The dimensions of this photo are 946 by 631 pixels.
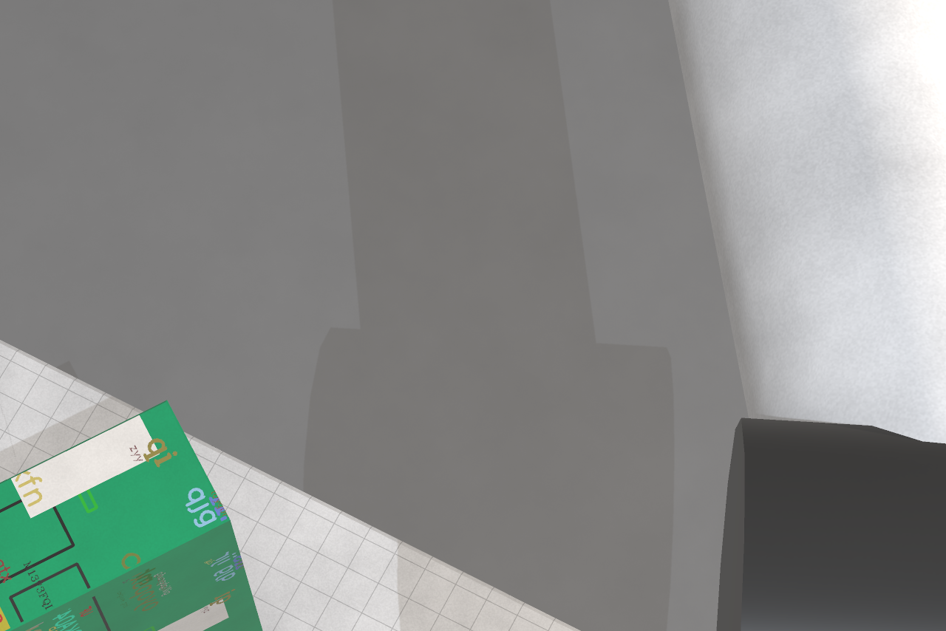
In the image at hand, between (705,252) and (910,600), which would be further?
(705,252)

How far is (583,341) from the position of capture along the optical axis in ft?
6.54

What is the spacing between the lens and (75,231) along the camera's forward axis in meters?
2.03

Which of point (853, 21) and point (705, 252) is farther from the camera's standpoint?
point (705, 252)

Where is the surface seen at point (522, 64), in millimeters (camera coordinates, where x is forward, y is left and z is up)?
(2072, -35, 174)

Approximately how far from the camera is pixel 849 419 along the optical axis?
24.71 inches

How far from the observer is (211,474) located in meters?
1.30

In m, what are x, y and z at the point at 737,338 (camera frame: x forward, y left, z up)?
(0.676, -0.060, -0.005)

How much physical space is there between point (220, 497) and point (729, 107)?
0.64 metres

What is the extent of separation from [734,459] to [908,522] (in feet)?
0.20

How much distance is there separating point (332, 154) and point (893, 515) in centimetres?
147.5

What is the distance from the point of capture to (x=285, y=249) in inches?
79.64

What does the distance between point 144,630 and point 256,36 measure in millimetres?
981

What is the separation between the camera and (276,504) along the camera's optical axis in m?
1.30

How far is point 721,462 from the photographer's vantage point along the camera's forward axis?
1962 mm

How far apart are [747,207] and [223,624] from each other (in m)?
0.57

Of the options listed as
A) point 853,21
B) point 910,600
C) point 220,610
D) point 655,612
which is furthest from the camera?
point 655,612

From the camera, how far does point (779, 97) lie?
26.70 inches

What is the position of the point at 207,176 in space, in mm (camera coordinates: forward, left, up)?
(2044, 182, 95)

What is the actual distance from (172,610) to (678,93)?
3.228ft

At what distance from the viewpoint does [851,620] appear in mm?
581

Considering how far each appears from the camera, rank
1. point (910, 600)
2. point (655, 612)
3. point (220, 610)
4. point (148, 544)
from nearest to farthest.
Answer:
point (910, 600) → point (148, 544) → point (220, 610) → point (655, 612)

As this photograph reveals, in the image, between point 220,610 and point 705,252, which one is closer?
point 220,610
